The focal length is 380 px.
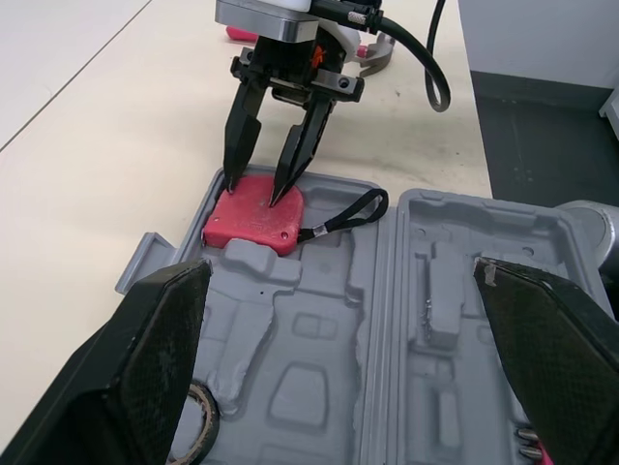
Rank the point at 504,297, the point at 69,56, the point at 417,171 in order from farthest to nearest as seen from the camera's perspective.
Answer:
1. the point at 69,56
2. the point at 417,171
3. the point at 504,297

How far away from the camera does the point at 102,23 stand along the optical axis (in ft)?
1.457

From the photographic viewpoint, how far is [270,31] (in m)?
0.166

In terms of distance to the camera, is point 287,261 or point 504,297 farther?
point 287,261

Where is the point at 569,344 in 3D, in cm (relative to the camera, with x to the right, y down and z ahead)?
(4.5, 1.9, 6.6)

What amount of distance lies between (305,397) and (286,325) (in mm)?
41

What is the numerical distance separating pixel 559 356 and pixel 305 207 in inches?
8.26

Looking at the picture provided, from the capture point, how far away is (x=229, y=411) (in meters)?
0.180

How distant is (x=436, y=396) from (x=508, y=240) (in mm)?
123

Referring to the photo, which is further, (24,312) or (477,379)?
(24,312)

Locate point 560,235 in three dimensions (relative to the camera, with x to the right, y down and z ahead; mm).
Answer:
(162, 1, 246)

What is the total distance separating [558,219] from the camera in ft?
0.812

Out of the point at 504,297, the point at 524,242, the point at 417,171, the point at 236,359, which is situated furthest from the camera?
the point at 417,171

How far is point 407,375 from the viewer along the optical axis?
197mm

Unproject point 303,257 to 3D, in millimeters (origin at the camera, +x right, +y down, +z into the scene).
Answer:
(-6, 15, 240)

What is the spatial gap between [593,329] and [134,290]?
0.269 ft

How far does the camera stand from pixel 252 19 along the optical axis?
16.5 centimetres

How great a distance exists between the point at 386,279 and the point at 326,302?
0.037m

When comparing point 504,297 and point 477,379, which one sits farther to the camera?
point 477,379

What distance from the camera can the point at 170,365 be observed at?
2.82 inches

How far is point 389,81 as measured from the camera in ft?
1.252

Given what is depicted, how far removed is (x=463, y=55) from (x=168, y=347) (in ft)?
1.459

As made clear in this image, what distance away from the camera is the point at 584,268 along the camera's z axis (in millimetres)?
224
